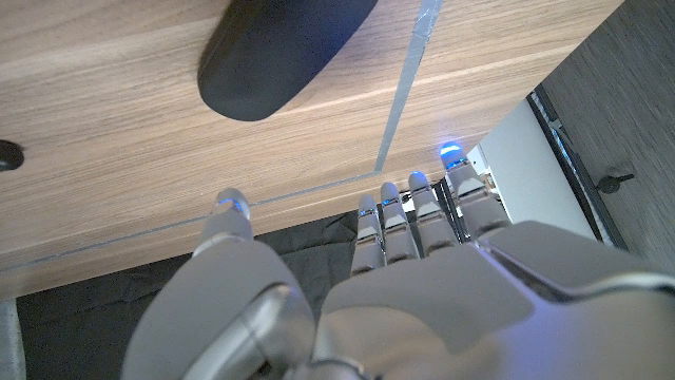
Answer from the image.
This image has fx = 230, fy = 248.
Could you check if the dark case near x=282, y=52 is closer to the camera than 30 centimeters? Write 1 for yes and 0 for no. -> 1
